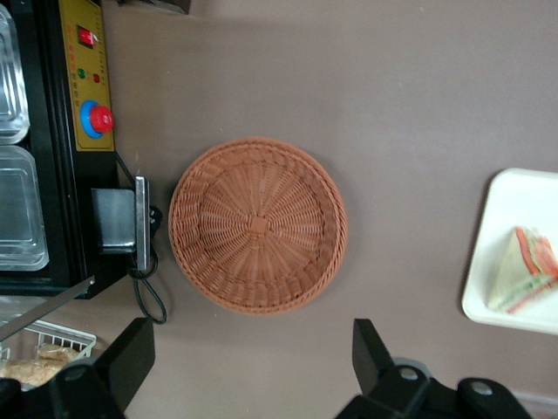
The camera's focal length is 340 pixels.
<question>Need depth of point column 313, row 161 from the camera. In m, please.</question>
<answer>That's 0.512 meters.</answer>
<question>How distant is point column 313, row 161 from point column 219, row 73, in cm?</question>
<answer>approx 22.0 centimeters</answer>
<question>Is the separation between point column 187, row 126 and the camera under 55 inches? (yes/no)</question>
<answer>Yes.</answer>
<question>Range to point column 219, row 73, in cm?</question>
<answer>Maybe 56.0 centimeters.</answer>
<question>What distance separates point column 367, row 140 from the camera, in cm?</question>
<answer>That's 55.6 centimeters.</answer>
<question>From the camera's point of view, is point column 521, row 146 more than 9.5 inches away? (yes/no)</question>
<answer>Yes.</answer>
